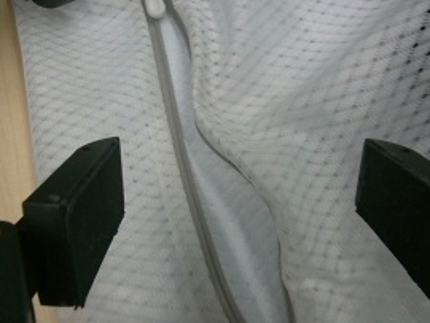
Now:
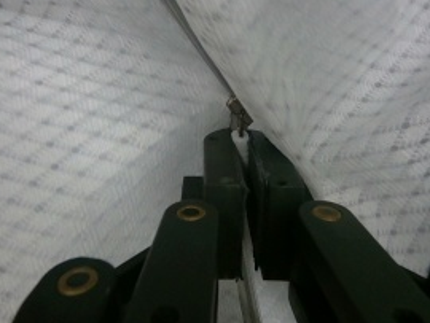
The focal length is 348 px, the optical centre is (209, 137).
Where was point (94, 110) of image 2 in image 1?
[144, 97]
